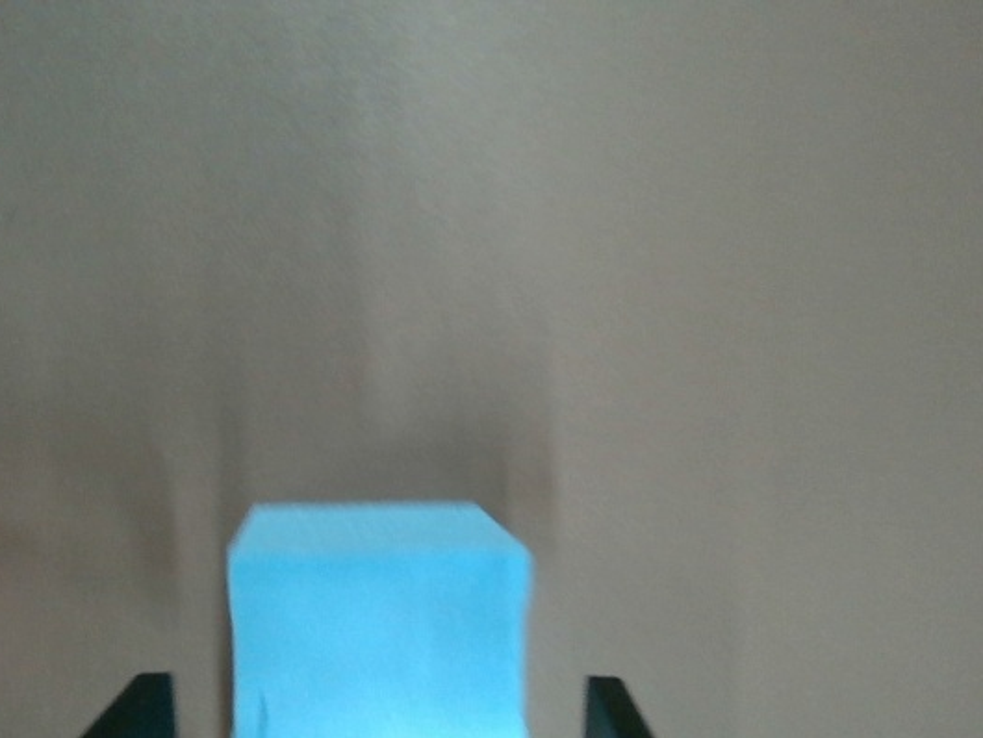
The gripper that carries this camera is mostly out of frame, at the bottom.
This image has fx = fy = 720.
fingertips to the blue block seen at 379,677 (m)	0.037
